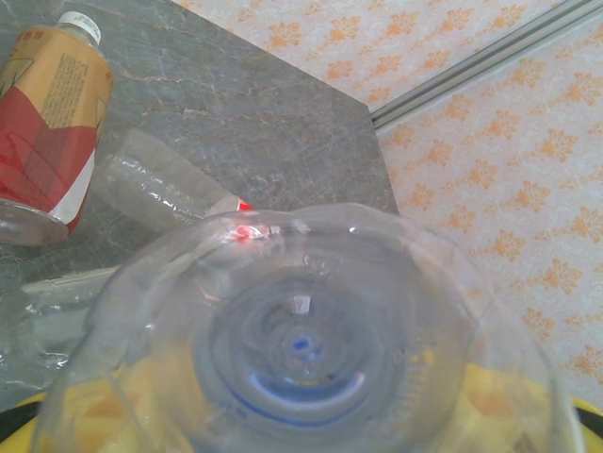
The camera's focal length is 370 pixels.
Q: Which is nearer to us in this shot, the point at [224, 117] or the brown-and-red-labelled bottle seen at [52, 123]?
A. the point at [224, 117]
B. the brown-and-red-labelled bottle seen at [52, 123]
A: B
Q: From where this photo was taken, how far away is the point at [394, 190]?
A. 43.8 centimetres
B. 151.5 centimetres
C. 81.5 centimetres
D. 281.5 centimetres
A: C
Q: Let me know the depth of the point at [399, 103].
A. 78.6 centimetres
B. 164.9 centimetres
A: A
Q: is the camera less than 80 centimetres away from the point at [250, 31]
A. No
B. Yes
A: B
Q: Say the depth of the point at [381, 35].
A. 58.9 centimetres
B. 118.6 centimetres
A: A
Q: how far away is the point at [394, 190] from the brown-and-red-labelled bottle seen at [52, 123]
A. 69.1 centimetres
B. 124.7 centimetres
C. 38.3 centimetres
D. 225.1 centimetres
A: A
